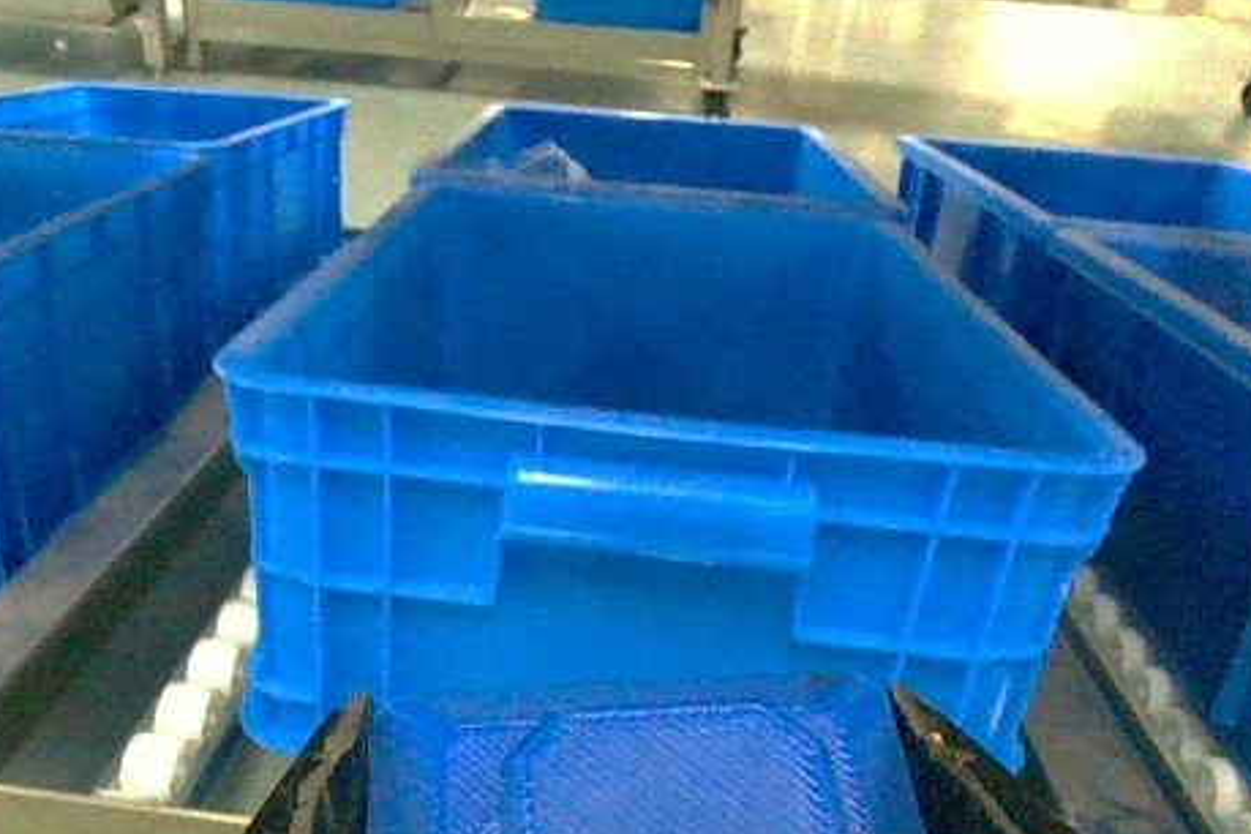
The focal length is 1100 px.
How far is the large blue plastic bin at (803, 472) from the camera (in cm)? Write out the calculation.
True size ≈ 29.2 cm
Endpoints: (241, 460), (1124, 479)
Apparent size = √((1124 − 241)² + (479 − 460)²) = 883 px
Distance = focal length × true size ÷ apparent size = 1100 × 29.2 ÷ 883 = 36.4 cm
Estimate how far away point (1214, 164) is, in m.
1.114
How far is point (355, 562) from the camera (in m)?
0.391
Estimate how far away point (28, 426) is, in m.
0.544
